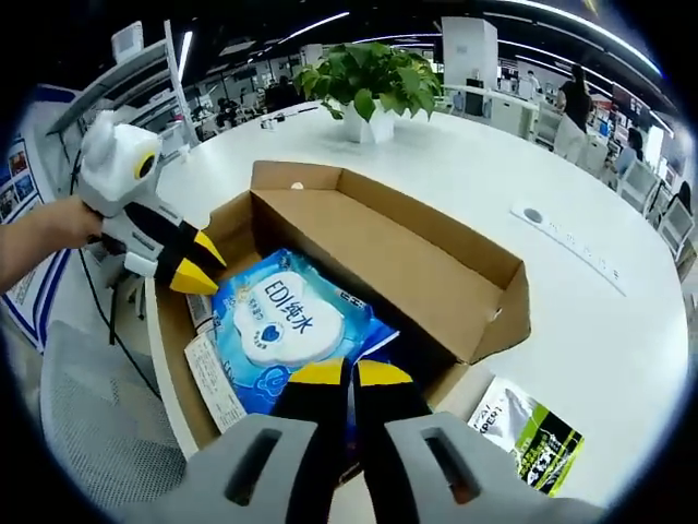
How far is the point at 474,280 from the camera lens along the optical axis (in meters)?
0.209

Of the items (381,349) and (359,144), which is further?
(359,144)

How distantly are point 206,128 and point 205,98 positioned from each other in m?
1.098

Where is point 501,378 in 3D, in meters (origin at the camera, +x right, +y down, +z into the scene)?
(0.142, 0.113, 0.161)

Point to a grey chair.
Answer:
(98, 437)

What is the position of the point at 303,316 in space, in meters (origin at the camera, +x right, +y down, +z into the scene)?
(-0.033, 0.041, 0.157)

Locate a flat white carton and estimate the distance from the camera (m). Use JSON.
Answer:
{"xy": [207, 377], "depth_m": 0.132}

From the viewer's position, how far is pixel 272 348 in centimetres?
14.1

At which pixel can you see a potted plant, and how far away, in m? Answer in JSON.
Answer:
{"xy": [370, 81], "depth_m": 0.410}

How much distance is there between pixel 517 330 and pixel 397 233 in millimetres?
184

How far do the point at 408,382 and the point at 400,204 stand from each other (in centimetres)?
24.3

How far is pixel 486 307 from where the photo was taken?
0.164m

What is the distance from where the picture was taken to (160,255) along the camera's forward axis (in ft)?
0.491

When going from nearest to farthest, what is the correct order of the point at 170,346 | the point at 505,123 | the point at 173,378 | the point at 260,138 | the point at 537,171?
the point at 173,378 < the point at 170,346 < the point at 537,171 < the point at 260,138 < the point at 505,123

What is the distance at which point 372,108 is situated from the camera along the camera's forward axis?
41.0 centimetres

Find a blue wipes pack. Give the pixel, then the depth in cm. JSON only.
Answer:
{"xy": [267, 322], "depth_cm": 16.0}

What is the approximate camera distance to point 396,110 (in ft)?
1.542

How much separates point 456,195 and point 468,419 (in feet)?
1.113

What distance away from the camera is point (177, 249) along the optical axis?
183 millimetres

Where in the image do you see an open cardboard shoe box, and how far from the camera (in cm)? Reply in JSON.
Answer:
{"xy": [436, 274], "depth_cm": 19.2}

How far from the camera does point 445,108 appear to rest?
7.209ft

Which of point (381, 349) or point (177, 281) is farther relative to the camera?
point (177, 281)
